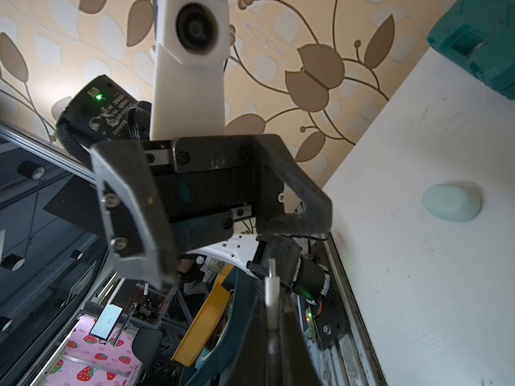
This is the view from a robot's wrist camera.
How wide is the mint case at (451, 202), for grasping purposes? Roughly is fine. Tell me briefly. Around 4 cm, I'd say.
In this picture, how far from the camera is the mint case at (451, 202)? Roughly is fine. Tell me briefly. About 28 cm from the camera.
